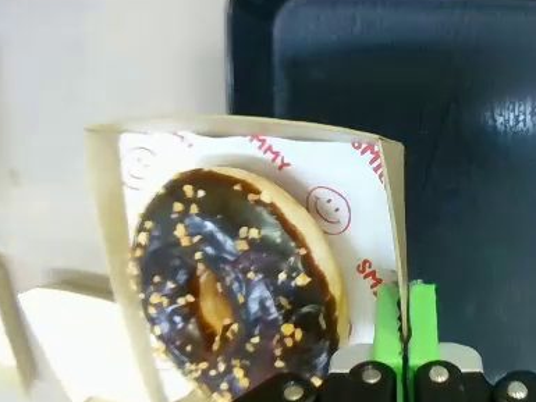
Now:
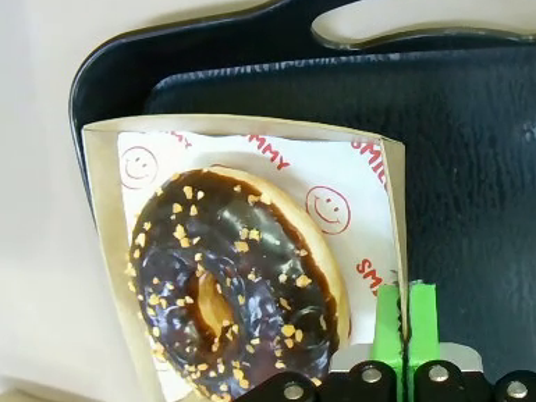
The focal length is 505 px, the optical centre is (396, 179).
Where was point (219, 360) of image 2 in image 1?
moved
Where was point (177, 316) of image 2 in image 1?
moved
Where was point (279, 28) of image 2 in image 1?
out of view
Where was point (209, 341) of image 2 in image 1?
moved
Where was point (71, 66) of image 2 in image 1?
out of view
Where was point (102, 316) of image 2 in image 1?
hidden
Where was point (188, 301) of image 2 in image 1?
moved
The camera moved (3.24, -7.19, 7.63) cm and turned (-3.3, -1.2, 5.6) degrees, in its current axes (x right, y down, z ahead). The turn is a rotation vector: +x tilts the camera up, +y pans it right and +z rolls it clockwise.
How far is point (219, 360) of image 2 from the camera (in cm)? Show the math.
Match in image 1: it moved, so can't triangulate
Depth by eye ≈ 16.0 cm
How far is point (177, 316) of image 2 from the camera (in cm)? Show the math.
Match in image 1: it moved, so can't triangulate
Depth by eye ≈ 16.0 cm
